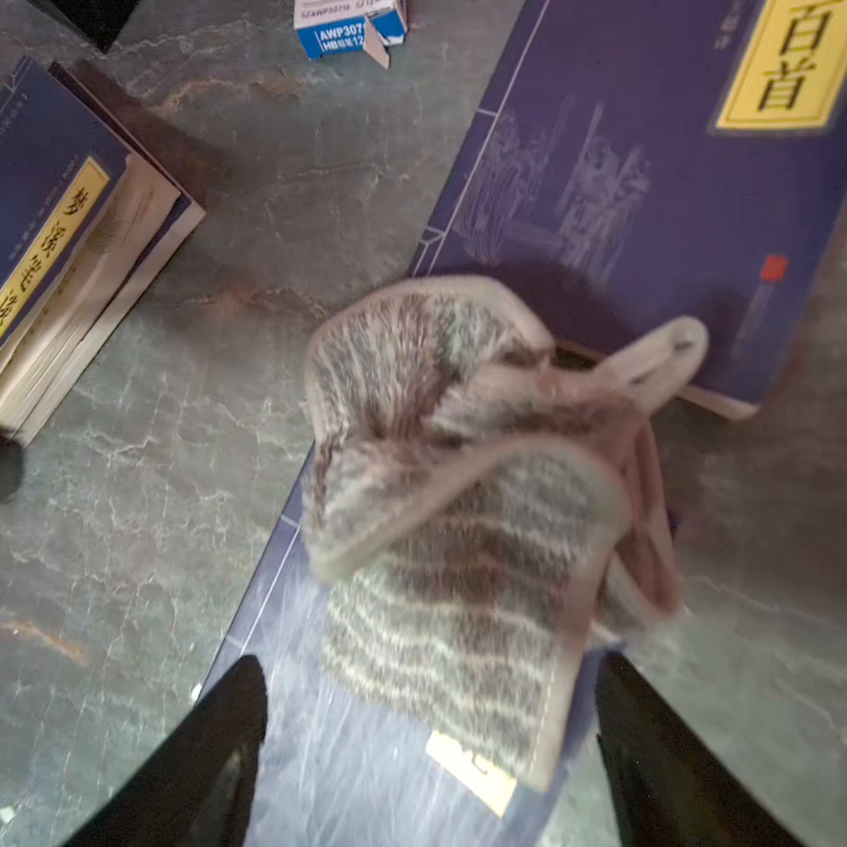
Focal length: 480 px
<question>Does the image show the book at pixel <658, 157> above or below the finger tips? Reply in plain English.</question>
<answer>In the image, the book at pixel <658, 157> is above the finger tips.</answer>
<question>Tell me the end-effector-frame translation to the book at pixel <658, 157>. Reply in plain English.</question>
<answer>Using the gripper's own axes, the move from the fingertips to the book at pixel <658, 157> is 0.080 m to the right, 0.090 m up and 0.125 m forward.</answer>
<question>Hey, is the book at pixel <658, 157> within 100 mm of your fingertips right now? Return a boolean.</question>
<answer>false</answer>
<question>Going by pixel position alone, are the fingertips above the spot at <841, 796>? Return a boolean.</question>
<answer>True.</answer>
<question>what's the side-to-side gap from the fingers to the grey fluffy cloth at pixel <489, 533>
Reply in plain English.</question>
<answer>I need to move sideways to line up with the grey fluffy cloth at pixel <489, 533>, and the move is 0.017 m to the right.</answer>
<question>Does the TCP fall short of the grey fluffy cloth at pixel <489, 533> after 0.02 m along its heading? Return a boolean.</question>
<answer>true</answer>
